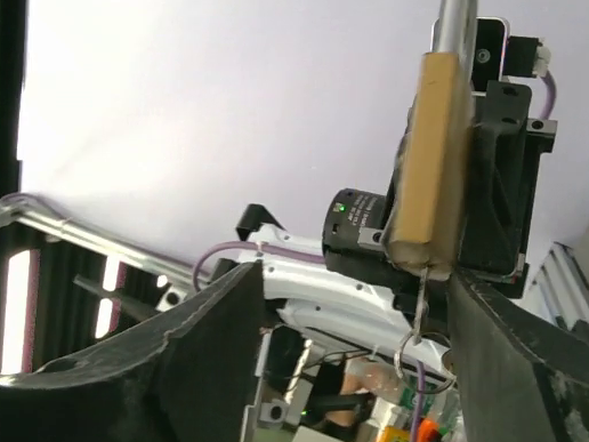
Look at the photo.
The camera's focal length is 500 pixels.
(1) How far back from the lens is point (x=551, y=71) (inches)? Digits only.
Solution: 25.4
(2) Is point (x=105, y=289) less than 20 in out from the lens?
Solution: no
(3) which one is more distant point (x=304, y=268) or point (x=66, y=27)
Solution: point (x=66, y=27)
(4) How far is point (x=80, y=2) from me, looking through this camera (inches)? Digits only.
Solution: 32.0
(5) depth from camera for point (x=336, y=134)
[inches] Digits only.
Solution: 30.3
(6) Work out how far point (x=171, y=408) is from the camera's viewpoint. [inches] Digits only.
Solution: 3.3
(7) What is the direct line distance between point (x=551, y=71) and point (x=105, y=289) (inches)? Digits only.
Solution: 29.8
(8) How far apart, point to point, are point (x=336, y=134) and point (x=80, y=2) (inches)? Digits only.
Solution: 17.6
